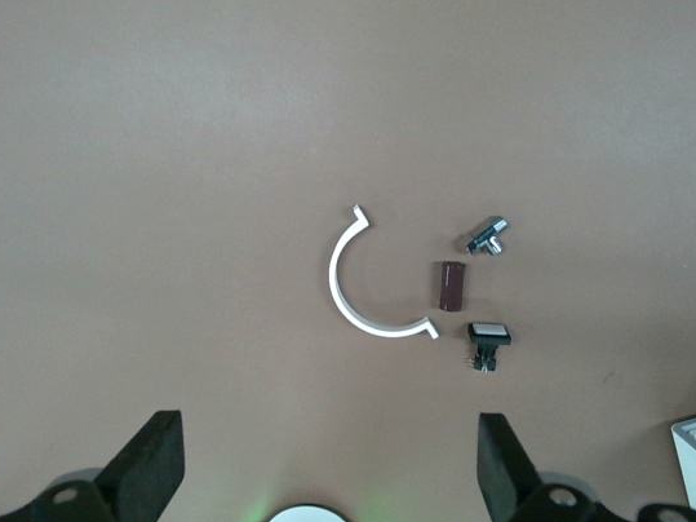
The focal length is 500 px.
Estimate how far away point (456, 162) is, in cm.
63.1
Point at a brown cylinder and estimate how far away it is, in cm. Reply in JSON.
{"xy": [451, 301], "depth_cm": 64.1}
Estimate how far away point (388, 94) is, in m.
0.619
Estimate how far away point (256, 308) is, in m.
0.676
